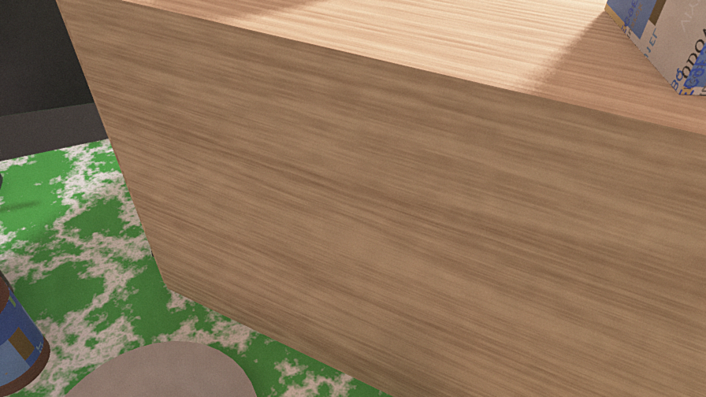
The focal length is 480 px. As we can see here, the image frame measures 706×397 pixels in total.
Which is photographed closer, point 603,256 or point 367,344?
point 603,256

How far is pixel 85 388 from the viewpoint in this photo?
386mm

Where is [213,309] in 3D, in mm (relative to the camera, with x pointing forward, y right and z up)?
(460, -134, -107)

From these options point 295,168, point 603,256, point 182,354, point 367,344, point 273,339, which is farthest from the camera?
point 273,339

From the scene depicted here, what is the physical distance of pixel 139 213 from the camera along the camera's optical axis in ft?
1.35

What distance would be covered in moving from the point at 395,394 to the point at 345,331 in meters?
0.07

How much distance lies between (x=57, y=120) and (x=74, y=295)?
5.895ft

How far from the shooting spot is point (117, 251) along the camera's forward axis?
1.693 feet

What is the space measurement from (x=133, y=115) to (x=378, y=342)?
0.785ft

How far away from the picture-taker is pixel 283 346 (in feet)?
1.42

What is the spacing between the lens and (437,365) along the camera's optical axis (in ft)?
1.12

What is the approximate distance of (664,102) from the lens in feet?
0.63

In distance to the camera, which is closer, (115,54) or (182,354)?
(115,54)

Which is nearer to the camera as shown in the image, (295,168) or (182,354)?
(295,168)

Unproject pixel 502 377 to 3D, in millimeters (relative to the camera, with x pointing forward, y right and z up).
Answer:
(316, 99, -118)

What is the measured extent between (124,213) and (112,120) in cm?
24.5

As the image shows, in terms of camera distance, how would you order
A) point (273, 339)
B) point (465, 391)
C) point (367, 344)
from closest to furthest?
point (465, 391), point (367, 344), point (273, 339)

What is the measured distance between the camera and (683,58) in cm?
19.4

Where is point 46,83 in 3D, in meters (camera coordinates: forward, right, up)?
(0.485, -0.310, 0.116)

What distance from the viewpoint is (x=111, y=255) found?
512mm

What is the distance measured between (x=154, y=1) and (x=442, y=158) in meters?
0.18

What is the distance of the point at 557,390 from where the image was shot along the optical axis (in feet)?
0.98

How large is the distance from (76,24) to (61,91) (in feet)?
0.77
